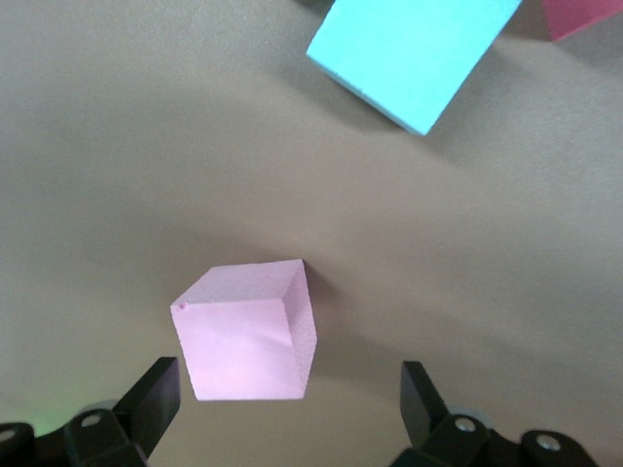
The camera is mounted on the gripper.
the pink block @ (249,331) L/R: Left
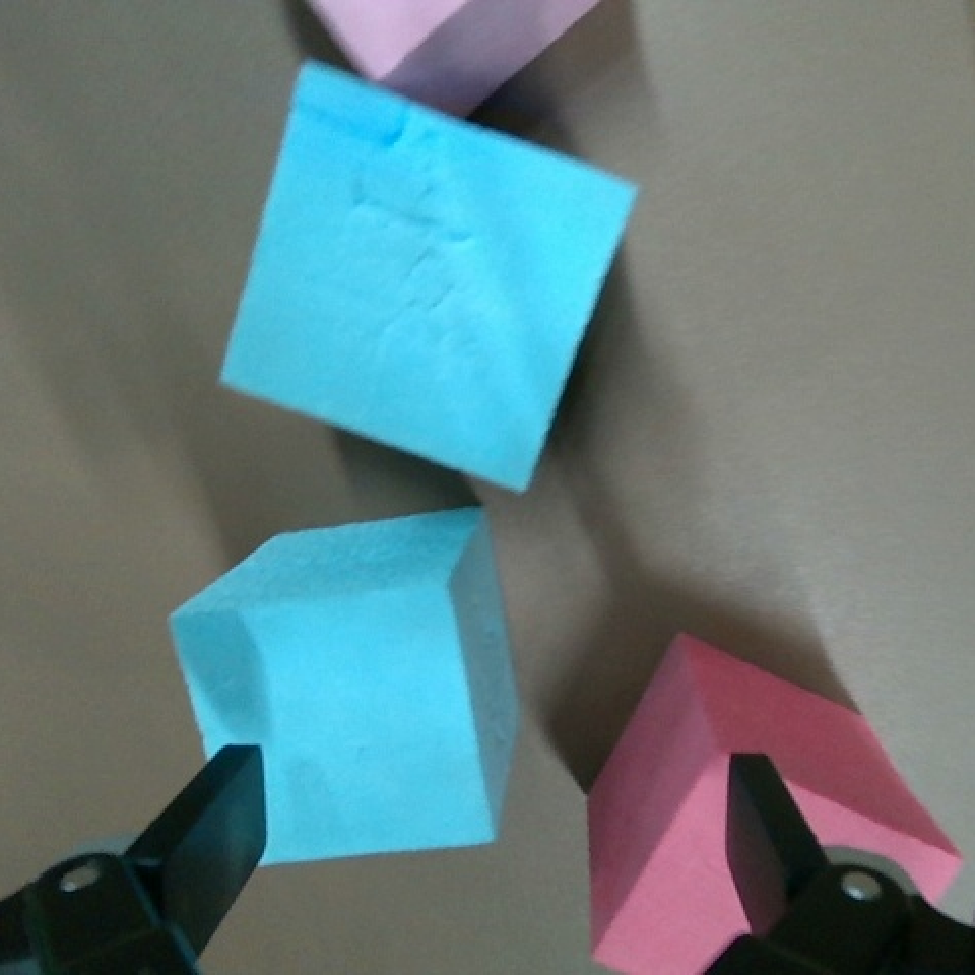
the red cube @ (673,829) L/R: Right
